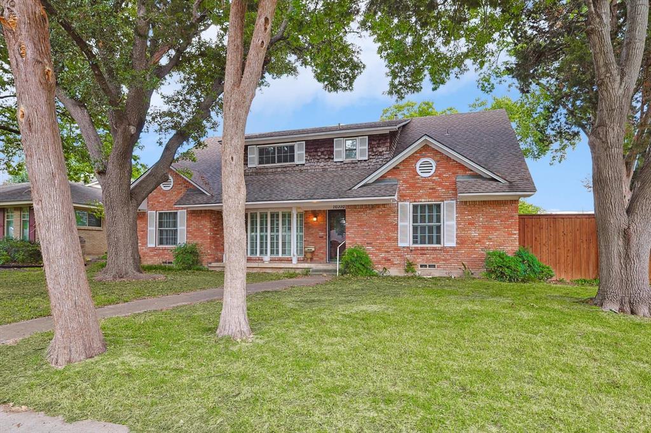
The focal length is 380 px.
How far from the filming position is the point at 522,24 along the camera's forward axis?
11258 millimetres

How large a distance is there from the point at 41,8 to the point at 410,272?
11566 millimetres

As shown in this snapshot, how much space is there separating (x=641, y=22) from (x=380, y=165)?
29.8ft

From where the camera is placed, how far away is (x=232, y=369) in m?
4.16

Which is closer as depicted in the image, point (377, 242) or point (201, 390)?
point (201, 390)

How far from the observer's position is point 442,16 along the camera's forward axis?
34.6 ft

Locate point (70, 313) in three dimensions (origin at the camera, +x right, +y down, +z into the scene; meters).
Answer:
(-3.02, 1.15, 4.54)

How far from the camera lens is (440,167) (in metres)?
13.1

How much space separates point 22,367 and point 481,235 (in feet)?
39.0

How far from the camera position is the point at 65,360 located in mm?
4422

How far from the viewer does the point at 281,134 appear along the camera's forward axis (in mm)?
16812

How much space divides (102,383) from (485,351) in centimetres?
432

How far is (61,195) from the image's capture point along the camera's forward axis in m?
4.60

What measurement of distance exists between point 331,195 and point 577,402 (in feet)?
36.0

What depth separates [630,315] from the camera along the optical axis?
6914 mm

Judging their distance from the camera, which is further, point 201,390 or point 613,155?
point 613,155

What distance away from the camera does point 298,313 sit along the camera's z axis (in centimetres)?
682

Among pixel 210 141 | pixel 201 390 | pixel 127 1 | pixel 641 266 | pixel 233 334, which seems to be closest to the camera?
pixel 201 390

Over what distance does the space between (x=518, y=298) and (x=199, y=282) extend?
8.80 m

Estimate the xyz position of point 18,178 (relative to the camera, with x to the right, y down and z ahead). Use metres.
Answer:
(-37.20, -4.59, 46.44)

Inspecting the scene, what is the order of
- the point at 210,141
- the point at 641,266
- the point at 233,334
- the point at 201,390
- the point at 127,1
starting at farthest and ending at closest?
the point at 210,141 > the point at 127,1 > the point at 641,266 > the point at 233,334 > the point at 201,390

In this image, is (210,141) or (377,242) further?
(210,141)

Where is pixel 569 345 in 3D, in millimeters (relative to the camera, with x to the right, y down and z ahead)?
(3244, 1708, 5082)
